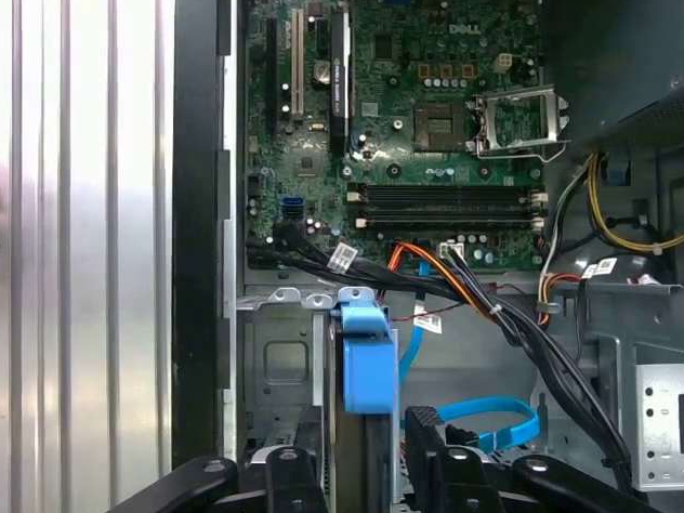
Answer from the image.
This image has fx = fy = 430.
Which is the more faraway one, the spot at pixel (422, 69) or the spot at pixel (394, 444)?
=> The spot at pixel (422, 69)
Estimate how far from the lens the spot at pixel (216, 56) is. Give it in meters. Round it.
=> 0.19 meters
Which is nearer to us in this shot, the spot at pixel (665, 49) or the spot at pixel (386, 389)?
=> The spot at pixel (386, 389)
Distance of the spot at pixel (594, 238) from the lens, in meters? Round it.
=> 0.37 meters
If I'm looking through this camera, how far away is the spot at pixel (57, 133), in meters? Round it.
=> 0.36 meters
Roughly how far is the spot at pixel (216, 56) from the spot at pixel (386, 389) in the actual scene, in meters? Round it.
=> 0.16 meters
